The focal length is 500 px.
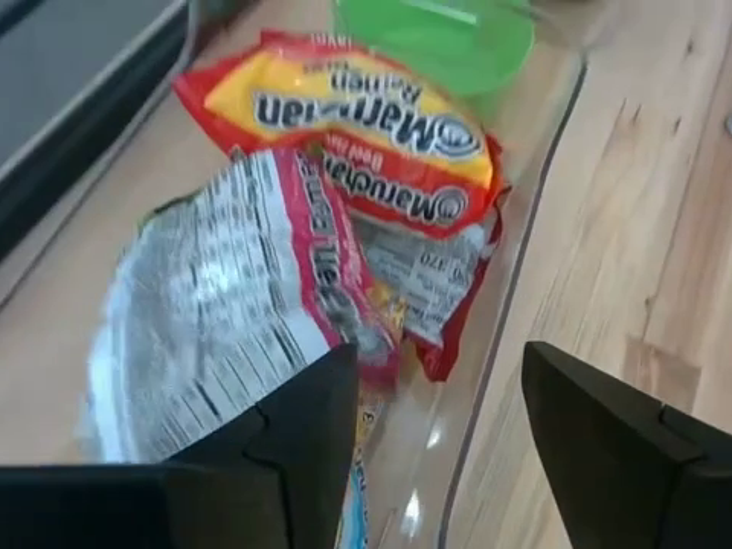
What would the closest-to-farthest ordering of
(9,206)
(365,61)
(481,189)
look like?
(481,189) → (365,61) → (9,206)

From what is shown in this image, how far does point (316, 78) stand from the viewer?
0.203 metres

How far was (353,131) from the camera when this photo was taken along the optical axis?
7.53 inches

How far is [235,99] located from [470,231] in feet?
0.373

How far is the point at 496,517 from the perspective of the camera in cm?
21.7

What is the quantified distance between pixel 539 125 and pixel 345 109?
17.1 cm

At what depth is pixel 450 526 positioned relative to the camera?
0.216 metres

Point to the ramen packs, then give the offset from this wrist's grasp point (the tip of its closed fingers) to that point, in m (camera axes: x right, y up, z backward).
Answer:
(356,170), offset (-0.022, 0.060, -0.083)

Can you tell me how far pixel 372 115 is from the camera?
19.1 cm

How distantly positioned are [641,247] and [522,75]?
0.472 feet

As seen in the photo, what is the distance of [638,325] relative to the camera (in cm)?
25.3

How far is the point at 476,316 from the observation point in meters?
0.259

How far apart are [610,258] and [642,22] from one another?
0.209 meters

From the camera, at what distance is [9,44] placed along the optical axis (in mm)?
328

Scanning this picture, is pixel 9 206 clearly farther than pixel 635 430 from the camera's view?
Yes

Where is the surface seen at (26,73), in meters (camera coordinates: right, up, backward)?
(-0.207, 0.123, -0.316)

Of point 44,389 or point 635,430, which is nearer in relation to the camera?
point 635,430

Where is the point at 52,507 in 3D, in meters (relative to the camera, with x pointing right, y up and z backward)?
(-0.022, -0.017, -0.037)
